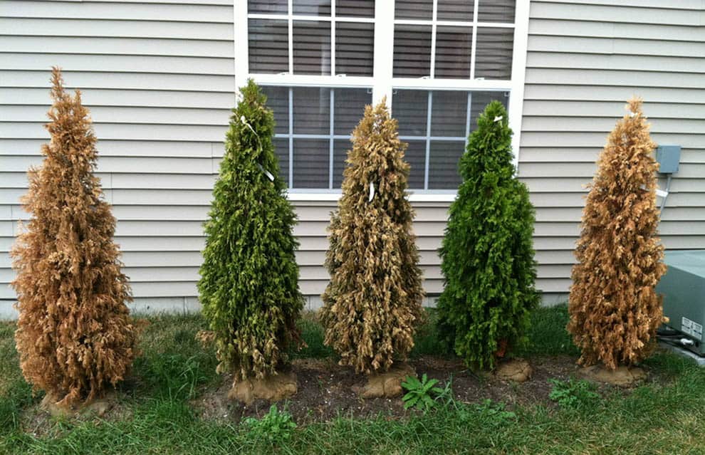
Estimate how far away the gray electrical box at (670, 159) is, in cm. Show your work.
Endpoints: (668, 145), (668, 174)
Real span ≈ 26.5 cm
Span in pixels = 174 - 145 = 29 px
Focal length ≈ 540 px
Distance from the camera = focal length × real span / span in pixels = 540 × 26.5 / 29 = 493.4 cm
